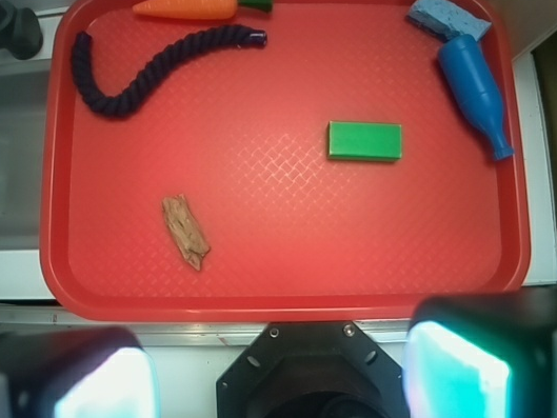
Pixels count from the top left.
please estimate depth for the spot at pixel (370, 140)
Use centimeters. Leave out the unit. 29.1
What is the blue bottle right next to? The blue sponge
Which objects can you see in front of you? A carrot, dark rope, green block, blue bottle, blue sponge, brown wood-like piece and red tray
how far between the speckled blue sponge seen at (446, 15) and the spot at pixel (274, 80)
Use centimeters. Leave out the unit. 16.5
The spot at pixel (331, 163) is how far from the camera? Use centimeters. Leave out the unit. 30.5
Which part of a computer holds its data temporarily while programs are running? RAM
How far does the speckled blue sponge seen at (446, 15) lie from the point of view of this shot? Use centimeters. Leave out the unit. 30.1
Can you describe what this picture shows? A red tray seen from above holds a handful of small objects, with dark gripper parts showing at the bottom edge of the view.
